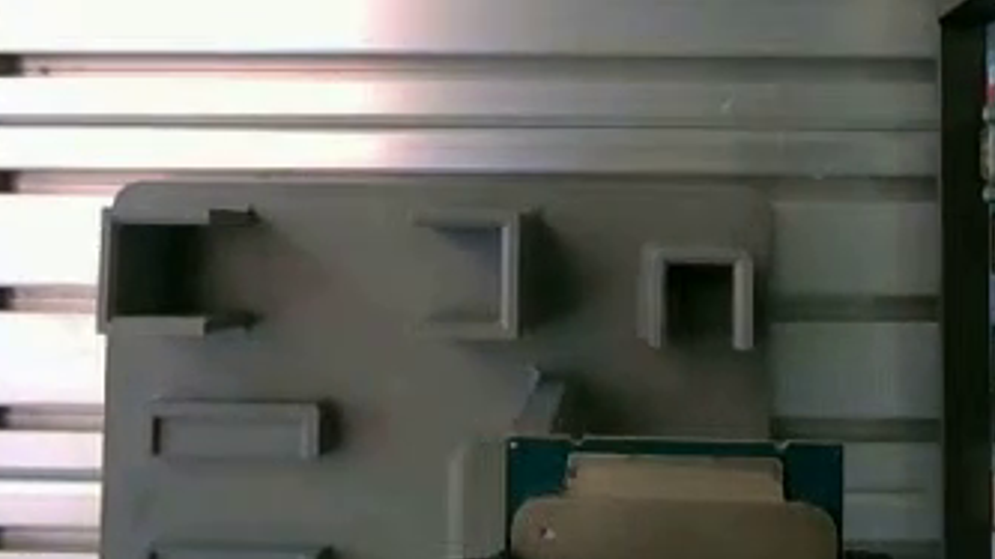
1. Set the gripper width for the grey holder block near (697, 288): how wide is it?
Approximately 33 millimetres
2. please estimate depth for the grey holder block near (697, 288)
Approximately 376 millimetres
